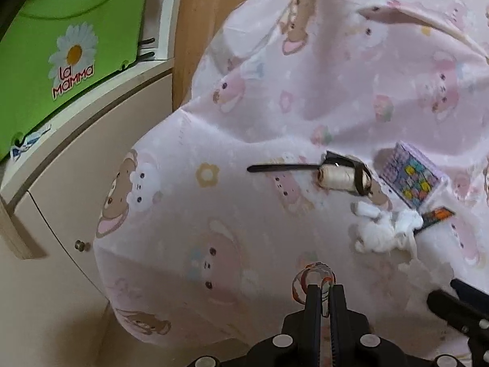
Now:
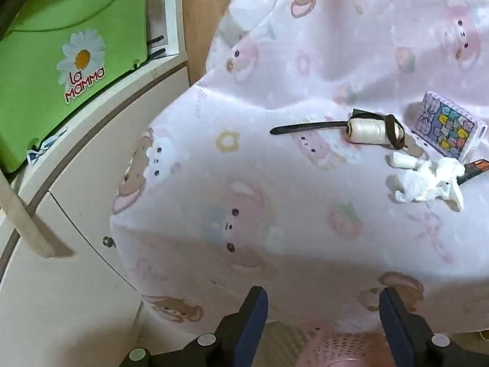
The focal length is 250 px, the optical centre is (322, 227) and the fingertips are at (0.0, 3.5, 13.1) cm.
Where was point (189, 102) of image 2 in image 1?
[174, 127]
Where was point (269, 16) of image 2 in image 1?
[260, 52]
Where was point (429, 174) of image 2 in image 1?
[389, 226]
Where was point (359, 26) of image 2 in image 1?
[345, 72]
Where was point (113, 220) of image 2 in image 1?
[98, 243]
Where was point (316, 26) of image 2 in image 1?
[304, 66]
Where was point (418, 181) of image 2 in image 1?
[377, 233]
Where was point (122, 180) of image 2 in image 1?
[105, 202]
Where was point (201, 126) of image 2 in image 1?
[183, 155]
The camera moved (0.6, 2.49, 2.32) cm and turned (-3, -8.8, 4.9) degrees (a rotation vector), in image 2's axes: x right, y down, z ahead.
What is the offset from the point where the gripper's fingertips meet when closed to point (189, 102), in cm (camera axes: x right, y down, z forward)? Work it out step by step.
Match in image 1: (174, 127)
Lens distortion: too large to triangulate
Estimated depth ≈ 21.0 cm
Right of the camera ≈ -13.8 cm
Down from the camera ≈ -13.0 cm
Offset = (right, down, depth) - fingertips = (-13.8, -13.0, 21.0) - (0.0, 3.5, 13.1) = (-13.8, -16.5, 7.9) cm
Would closing now pinch that exact spot? no
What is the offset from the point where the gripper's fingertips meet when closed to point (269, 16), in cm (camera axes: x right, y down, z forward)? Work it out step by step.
Match in image 1: (260, 52)
Lens distortion: too large to triangulate
Estimated depth ≈ 17.0 cm
Right of the camera ≈ -5.0 cm
Down from the camera ≈ -20.0 cm
Offset = (right, down, depth) - fingertips = (-5.0, -20.0, 17.0) - (0.0, 3.5, 13.1) = (-5.0, -23.5, 3.9) cm
Would closing now pinch that exact spot? no
